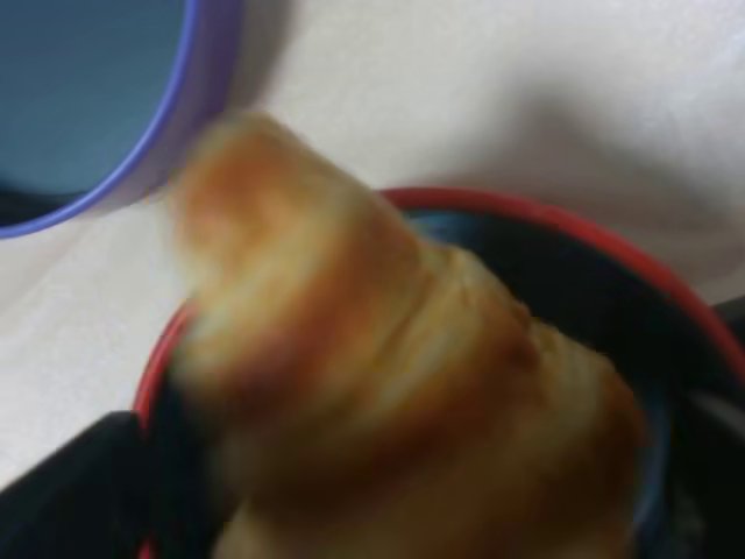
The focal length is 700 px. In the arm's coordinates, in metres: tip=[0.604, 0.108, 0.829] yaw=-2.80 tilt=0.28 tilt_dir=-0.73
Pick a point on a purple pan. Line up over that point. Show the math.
Purple pan: pixel (192, 105)
Going straight down, the gripper lands at: (398, 455)
Error right in the picture ≈ -0.065 m
Error up in the picture ≈ 0.068 m
Picture right, in the arm's axes = (cos(yaw), sin(yaw)) = (cos(-2.80), sin(-2.80)) = (-0.942, -0.335)
Picture up, in the arm's axes = (-sin(yaw), cos(yaw)) = (0.335, -0.942)
Move = error right × picture right + error up × picture up = -0.065 × (-0.942, -0.335) + 0.068 × (0.335, -0.942) = (0.084, -0.042) m
Target = tip + move = (0.604, 0.108) + (0.084, -0.042) = (0.688, 0.066) m
Distance to move = √(0.084² + (-0.042)²) = 0.094 m
Lined up before the move (within 0.02 m)? 0.094 ≥ 0.02, so no
